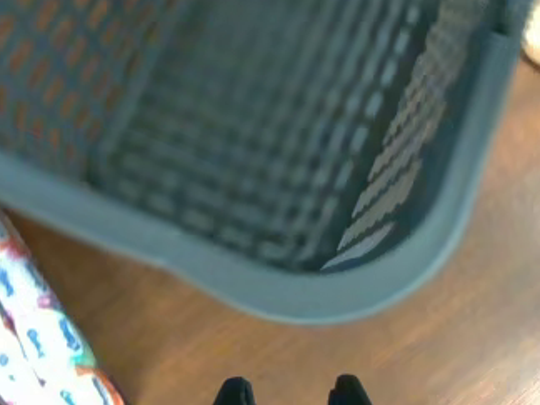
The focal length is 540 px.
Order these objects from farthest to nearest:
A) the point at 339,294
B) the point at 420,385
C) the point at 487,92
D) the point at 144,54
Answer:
1. the point at 144,54
2. the point at 420,385
3. the point at 487,92
4. the point at 339,294

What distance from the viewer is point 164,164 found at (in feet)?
1.621

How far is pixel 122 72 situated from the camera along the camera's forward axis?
0.508 meters

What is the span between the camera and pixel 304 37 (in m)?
0.529

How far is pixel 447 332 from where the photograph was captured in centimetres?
47.0

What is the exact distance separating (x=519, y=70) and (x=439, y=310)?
10.47 inches

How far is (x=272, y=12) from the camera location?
21.14 inches

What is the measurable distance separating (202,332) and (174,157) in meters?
0.157

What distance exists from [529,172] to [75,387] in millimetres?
440

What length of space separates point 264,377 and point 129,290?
0.141 m

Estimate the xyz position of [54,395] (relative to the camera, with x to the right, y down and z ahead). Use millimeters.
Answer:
(-153, 138, 398)

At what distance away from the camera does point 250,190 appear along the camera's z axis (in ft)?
1.595

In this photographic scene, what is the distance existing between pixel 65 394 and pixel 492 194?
403 mm

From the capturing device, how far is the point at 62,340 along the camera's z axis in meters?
0.417

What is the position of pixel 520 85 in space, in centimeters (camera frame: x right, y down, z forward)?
(25.8, -12.0, 53.7)

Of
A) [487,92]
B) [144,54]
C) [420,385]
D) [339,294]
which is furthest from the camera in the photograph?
[144,54]

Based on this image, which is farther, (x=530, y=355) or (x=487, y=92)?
(x=530, y=355)

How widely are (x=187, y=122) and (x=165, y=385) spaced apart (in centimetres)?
23.2

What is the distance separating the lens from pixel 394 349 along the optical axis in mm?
467

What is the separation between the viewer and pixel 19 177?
0.753ft

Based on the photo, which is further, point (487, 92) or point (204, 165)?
point (204, 165)

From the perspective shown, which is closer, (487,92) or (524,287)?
(487,92)

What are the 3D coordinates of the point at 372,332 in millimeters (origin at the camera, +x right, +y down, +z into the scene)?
(92, 115, 472)
